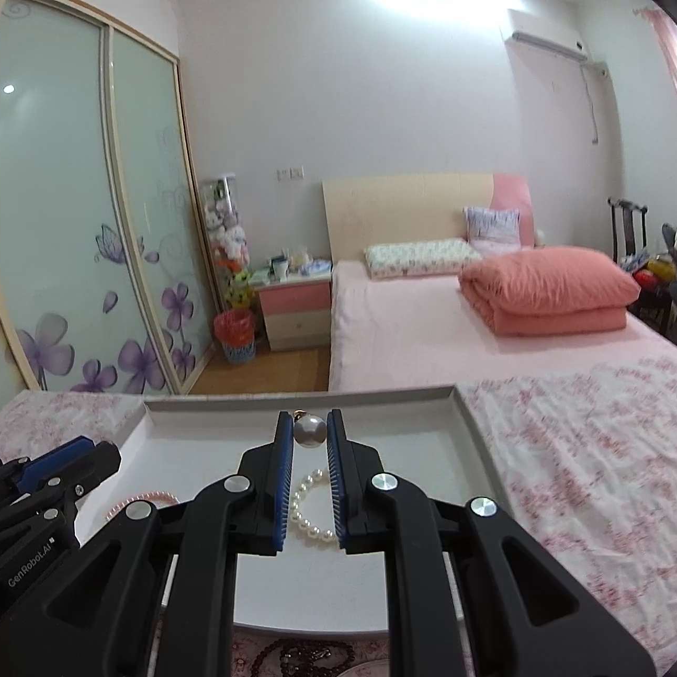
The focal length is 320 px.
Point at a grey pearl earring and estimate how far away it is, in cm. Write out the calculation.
Pixel: (309, 431)
Endpoints: (309, 448), (310, 414)
Size in pixels = √((310 - 309)² + (448 - 414)²) = 34 px
True size ≈ 1.3 cm
Depth = focal length × true size / size in pixels = 320 × 1.3 / 34 = 12.2 cm
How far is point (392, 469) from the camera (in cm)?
23.9
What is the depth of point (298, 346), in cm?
204.2
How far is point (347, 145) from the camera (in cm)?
180.8
